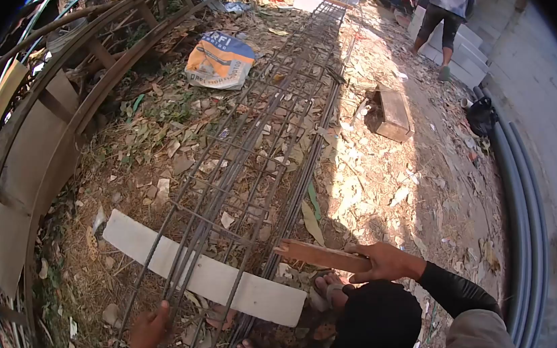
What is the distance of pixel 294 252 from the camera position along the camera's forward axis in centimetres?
43.9

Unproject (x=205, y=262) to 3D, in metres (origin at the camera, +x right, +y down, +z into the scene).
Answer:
(-0.177, 0.209, 0.442)

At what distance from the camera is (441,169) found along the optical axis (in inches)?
35.20

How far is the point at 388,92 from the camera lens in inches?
38.23

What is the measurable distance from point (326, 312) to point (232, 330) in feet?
1.017

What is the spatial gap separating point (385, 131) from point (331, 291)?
77.4cm

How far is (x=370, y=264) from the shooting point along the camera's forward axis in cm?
39.2

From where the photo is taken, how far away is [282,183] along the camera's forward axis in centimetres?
78.5

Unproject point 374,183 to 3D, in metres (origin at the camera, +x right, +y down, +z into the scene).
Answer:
(0.416, 0.033, 0.833)

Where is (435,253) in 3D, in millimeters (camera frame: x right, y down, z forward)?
(705, 333, 676)

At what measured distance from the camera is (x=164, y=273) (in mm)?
403

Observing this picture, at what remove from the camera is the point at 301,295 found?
1.393 ft

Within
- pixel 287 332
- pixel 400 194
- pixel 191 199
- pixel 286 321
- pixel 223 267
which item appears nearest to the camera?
pixel 286 321

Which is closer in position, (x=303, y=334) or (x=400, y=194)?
(x=303, y=334)

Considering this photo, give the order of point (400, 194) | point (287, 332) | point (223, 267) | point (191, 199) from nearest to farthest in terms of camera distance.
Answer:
point (223, 267) → point (287, 332) → point (191, 199) → point (400, 194)

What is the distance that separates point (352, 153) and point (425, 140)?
1.786 ft

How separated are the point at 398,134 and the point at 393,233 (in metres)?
0.491

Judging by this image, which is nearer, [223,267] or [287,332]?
[223,267]

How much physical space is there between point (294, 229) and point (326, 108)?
621mm

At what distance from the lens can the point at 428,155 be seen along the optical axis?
0.927 metres

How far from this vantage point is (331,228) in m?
0.719

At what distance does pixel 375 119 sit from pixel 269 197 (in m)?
0.799

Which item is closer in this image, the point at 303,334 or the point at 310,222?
the point at 303,334
